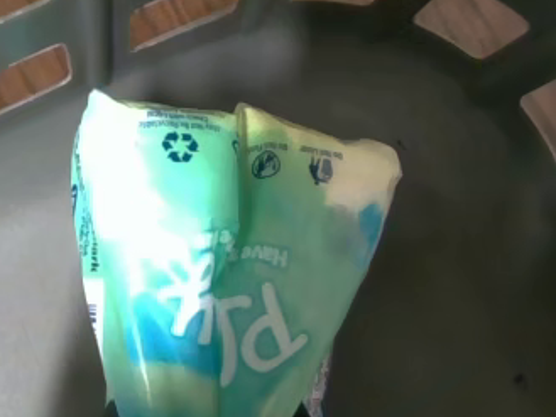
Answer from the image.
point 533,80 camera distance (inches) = 4.6
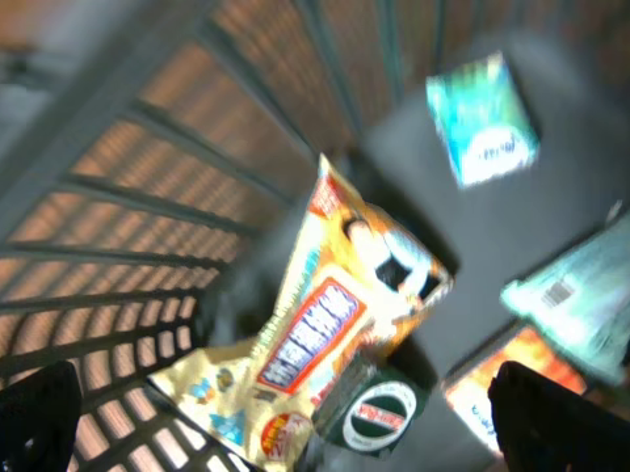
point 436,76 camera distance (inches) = 12.5
